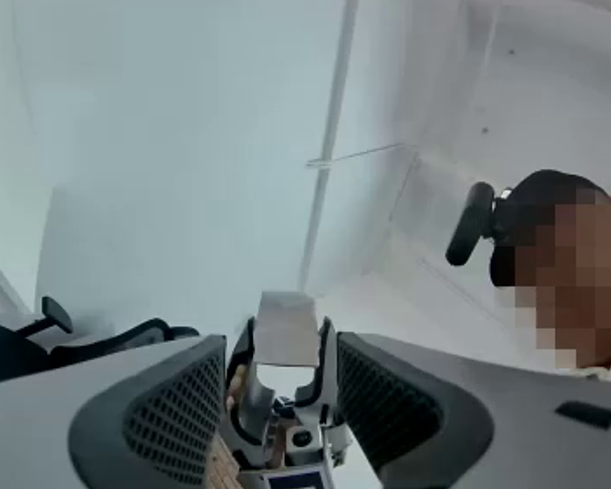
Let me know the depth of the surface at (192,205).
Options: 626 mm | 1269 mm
1269 mm
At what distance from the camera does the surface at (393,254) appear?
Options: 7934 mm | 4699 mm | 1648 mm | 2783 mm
2783 mm
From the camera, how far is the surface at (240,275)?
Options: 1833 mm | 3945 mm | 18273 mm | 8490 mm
1833 mm
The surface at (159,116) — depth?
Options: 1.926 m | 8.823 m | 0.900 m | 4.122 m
0.900 m
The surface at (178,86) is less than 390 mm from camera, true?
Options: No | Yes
No
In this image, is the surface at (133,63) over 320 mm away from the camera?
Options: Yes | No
Yes
